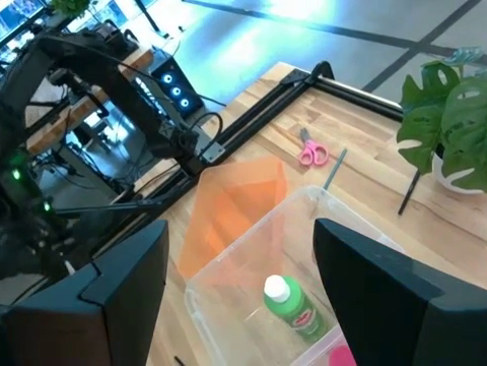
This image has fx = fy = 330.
If a sideways scanning beam hits the leafy plant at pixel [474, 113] after the green paint bottle at pixel [286, 300], is it travelling toward the right or left?

Right

To get the leafy plant out of the picture by the longest sideways route, do I slide it right or left?

Left

Which of the leafy plant or the green paint bottle at pixel [286, 300] has the larger y coordinate if y increases upward in the image?

The leafy plant

Trimming the image upward from its lower edge, which of the leafy plant or the green paint bottle at pixel [286, 300] is the last to be trimmed off?

The leafy plant

